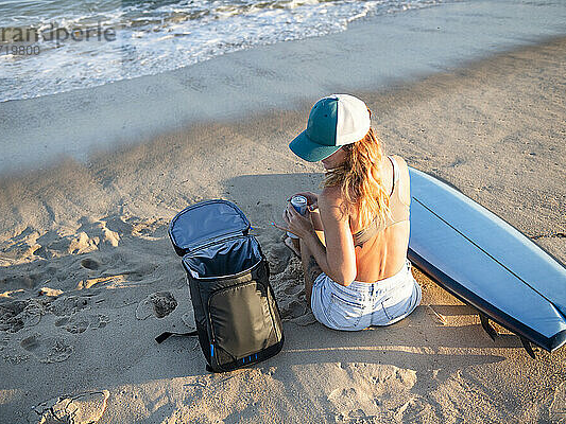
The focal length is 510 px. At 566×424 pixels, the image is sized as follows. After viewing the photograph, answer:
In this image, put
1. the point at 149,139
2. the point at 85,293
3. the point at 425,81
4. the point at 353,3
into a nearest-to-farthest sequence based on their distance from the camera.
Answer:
the point at 85,293 → the point at 149,139 → the point at 425,81 → the point at 353,3

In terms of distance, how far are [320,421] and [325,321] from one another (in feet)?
2.02

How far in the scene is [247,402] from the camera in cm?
284

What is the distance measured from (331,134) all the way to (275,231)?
1939 mm

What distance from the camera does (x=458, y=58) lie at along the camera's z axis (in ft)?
24.8

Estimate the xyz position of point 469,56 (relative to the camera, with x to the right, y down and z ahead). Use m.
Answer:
(2.80, -2.33, 7.59)

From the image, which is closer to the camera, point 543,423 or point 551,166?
point 543,423

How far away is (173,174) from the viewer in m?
5.24

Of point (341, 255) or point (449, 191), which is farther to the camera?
point (449, 191)

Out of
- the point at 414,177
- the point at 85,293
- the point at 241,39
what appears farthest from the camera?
the point at 241,39

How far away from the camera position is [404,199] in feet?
8.80

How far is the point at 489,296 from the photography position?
3173 mm

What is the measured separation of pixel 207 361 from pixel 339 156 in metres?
1.45

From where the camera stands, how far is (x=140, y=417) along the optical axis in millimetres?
2781

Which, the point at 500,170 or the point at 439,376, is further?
the point at 500,170

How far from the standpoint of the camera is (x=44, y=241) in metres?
4.32

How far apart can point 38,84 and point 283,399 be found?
6.31 meters

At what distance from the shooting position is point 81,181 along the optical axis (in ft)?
17.0

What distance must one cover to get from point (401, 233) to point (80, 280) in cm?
244

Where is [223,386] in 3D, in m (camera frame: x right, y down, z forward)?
(-0.34, 1.01, 2.92)

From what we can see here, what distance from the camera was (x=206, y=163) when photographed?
5.39 metres

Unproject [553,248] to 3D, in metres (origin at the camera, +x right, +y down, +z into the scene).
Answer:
(2.02, 0.27, 3.77)

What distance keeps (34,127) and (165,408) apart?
4571mm
